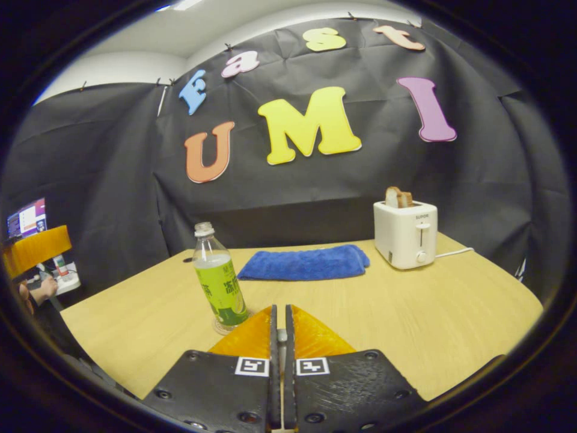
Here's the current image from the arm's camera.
I'm trying to figure out if the spot at pixel 251,198 or the bottle @ 220,288 is closer to the camera. Which?
=> It looks like the bottle @ 220,288 is nearer.
Tell me if the spot at pixel 197,185 is beyond 2 meters from the camera. True or false?
=> false
hey which is further back, the spot at pixel 208,127 or the spot at pixel 401,127
=> The spot at pixel 208,127, I'd say.
Can you tell how far the spot at pixel 360,245 is from the camera, in m?
=> Its depth is about 0.621 meters.
